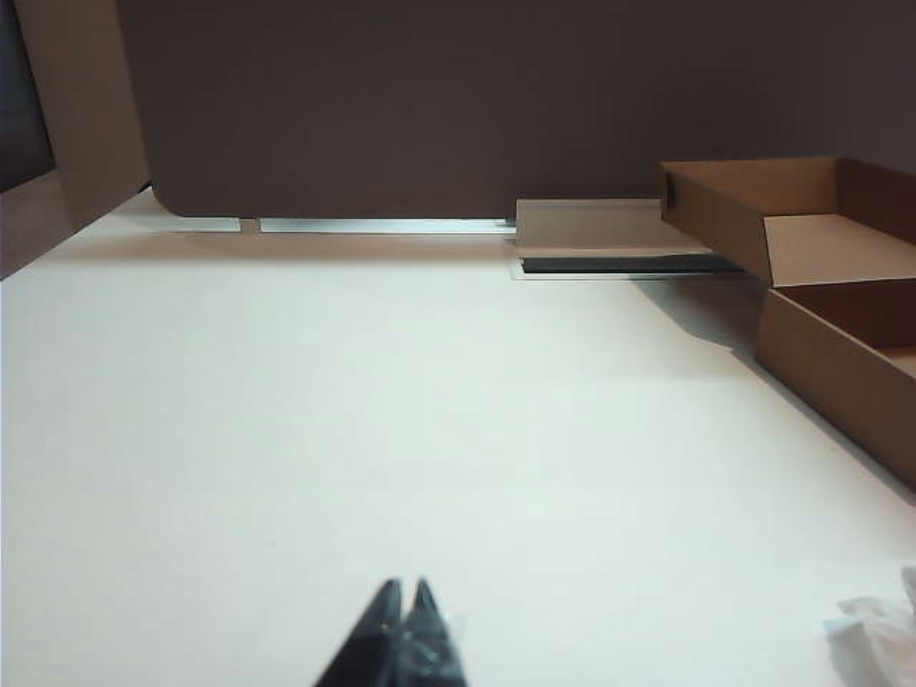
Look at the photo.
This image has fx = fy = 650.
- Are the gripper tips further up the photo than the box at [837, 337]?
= no
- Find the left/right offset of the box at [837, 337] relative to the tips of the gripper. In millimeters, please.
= right 242
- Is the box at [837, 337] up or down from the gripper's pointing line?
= down
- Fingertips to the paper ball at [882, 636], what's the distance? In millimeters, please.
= 252
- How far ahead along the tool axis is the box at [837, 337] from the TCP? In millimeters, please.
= 307
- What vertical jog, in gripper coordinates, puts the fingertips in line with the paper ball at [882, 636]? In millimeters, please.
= down 148
